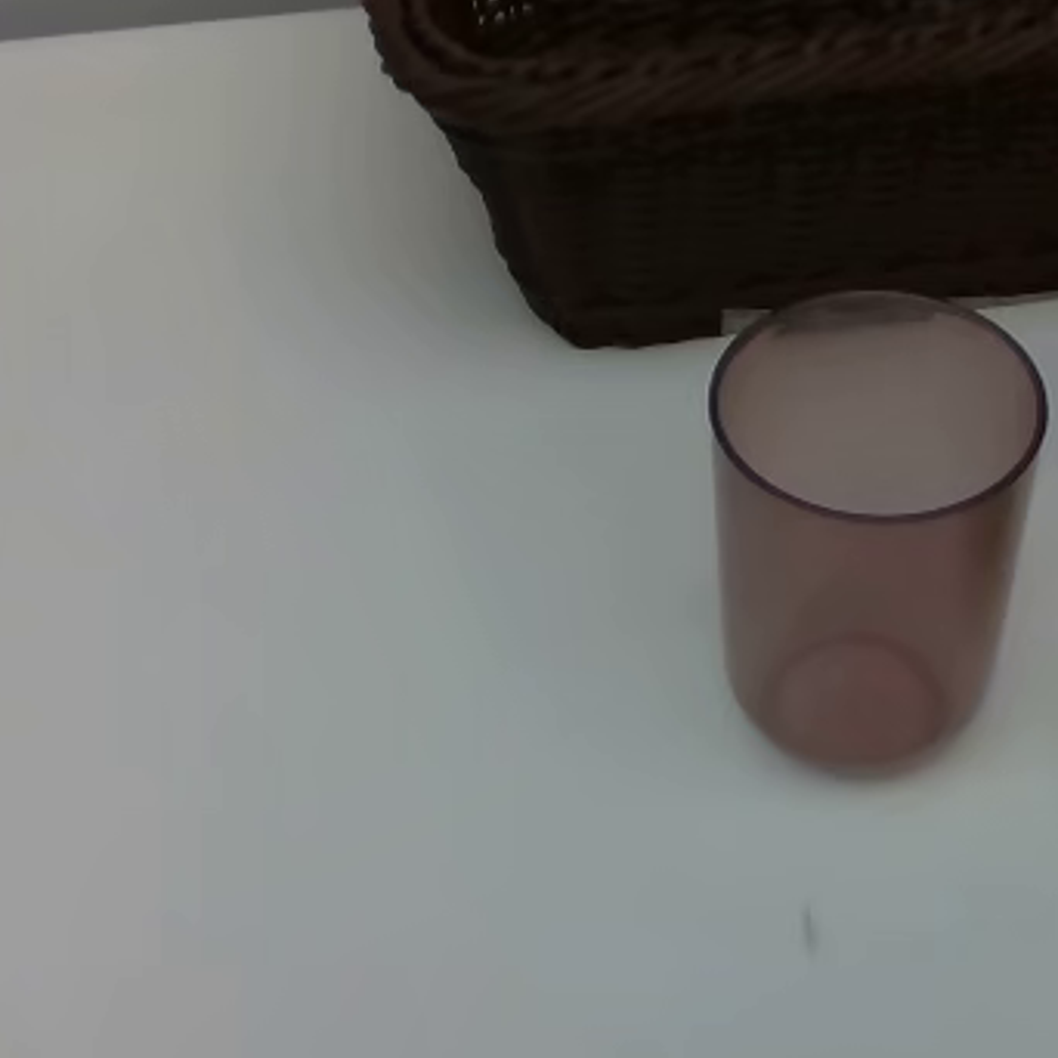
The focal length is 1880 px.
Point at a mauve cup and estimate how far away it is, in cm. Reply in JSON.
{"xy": [877, 422], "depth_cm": 43.6}
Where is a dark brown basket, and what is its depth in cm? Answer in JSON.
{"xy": [691, 146], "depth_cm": 49.7}
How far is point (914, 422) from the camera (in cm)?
43.4
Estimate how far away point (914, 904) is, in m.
0.442
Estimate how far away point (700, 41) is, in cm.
62.1
